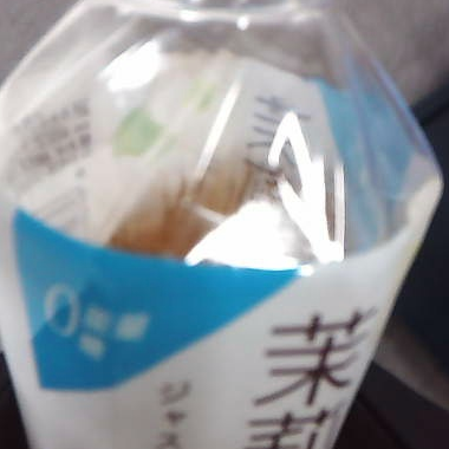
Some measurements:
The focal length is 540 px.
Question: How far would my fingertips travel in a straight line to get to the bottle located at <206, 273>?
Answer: Approximately 0.07m

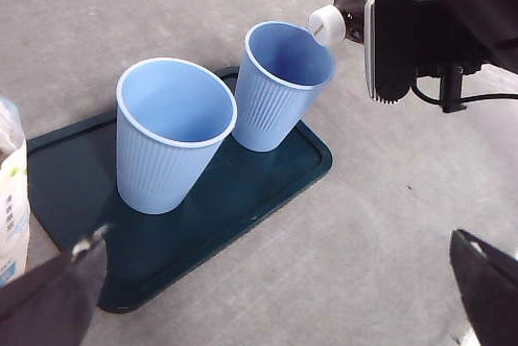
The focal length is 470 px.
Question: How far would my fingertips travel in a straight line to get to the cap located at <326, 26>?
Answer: Approximately 0.29m

